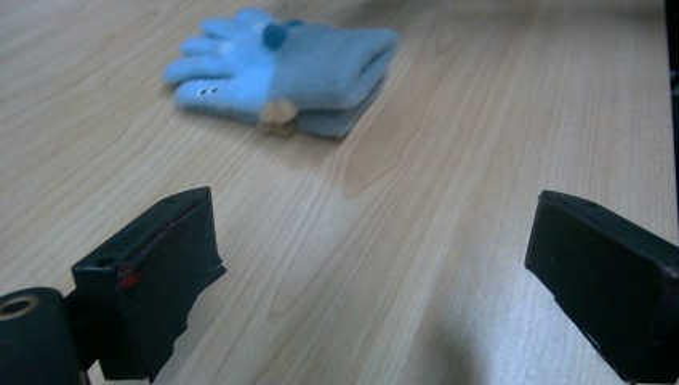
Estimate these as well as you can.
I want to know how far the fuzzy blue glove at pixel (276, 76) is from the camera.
Close to 17.7 centimeters.
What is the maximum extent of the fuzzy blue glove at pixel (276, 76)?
It comes to about 11.7 centimeters.
